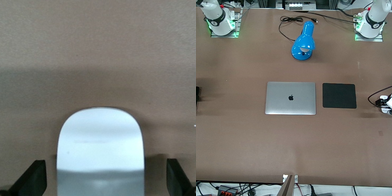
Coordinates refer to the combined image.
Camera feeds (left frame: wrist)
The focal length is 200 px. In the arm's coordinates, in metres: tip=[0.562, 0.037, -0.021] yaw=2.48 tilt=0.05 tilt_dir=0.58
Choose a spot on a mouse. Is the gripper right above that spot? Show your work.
Mouse: pixel (101, 163)
Where the gripper would land: (107, 163)
Gap right in the image ≈ -0.001 m
Gap up in the image ≈ 0.016 m
Image right, in the arm's axes = (cos(yaw), sin(yaw)) = (cos(2.48), sin(2.48)) = (-0.789, 0.614)
Image up, in the arm's axes = (-sin(yaw), cos(yaw)) = (-0.614, -0.789)
Move = gap right × image right + gap up × image up = -0.001 × (-0.789, 0.614) + 0.016 × (-0.614, -0.789) = (-0.009, -0.013) m
Goal = tip + move = (0.562, 0.037) + (-0.009, -0.013) = (0.553, 0.024) m
Length of the move = √((-0.009)² + (-0.013)²) = 0.016 m
Lined up (within 0.02 m)? 0.016 < 0.02, so yes
